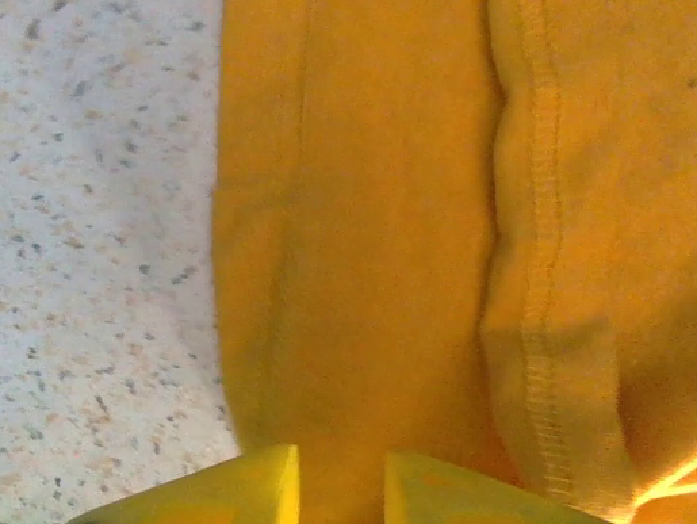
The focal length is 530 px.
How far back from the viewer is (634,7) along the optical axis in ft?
0.390

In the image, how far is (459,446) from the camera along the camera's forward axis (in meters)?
0.129

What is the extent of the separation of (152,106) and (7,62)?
37 mm

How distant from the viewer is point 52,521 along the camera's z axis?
0.138m

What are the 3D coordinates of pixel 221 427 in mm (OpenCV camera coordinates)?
(-33, 42, 133)

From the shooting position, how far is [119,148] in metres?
0.127

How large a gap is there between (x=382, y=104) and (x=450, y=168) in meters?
0.022

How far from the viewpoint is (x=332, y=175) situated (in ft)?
0.412

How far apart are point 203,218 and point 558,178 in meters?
0.083

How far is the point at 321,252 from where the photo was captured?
0.127 metres

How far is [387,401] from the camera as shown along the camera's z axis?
129 millimetres

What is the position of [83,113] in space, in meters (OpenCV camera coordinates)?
(-0.064, -0.036, 0.126)

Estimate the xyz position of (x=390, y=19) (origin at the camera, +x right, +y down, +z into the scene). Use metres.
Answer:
(0.009, -0.055, 0.122)

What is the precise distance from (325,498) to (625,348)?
0.266 feet

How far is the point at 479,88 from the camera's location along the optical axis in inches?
4.85

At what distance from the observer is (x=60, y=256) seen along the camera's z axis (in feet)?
0.427

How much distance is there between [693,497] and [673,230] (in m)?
0.068
